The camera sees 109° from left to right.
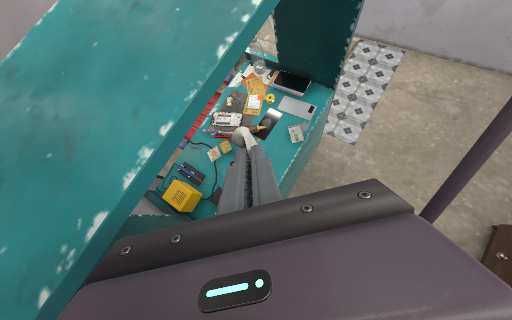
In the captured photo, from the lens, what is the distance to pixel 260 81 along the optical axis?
948mm

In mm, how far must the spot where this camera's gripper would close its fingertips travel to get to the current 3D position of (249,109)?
764

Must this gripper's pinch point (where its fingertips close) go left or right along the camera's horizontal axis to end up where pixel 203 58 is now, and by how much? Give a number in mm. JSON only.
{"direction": "left", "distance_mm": 44}

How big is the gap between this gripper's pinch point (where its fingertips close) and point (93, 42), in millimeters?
227

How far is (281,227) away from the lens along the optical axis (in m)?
0.062

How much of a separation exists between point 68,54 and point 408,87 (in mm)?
2054

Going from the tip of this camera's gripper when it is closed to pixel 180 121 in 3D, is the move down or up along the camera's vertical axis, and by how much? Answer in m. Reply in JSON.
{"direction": "up", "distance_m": 0.031}

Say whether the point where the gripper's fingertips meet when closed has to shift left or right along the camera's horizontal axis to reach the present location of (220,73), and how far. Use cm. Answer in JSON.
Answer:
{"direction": "left", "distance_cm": 2.9}

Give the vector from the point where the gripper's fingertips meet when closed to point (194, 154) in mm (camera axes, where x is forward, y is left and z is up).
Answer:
(724, 297, 25)

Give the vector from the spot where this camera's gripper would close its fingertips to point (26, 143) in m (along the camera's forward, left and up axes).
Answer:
(0.003, 0.229, 0.014)

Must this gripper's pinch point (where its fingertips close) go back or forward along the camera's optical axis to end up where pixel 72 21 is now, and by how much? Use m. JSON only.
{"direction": "forward", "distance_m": 0.050}

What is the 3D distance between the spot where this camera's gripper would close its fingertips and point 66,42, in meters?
0.268

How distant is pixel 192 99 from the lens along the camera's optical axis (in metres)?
0.161

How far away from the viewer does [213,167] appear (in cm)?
86.9

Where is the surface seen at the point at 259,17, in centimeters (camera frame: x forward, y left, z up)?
(18.3, -0.3, 14.0)

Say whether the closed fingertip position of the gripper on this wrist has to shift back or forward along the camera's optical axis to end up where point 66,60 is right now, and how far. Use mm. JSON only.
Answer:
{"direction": "forward", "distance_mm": 29}

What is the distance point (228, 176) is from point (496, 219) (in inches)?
75.97

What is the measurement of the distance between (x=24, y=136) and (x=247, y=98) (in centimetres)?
81.9

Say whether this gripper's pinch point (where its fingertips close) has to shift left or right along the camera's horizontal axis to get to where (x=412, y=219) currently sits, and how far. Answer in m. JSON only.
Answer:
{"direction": "right", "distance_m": 0.048}

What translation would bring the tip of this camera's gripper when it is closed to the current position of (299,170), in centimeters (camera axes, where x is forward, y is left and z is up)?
(104.6, -29.3, -7.2)
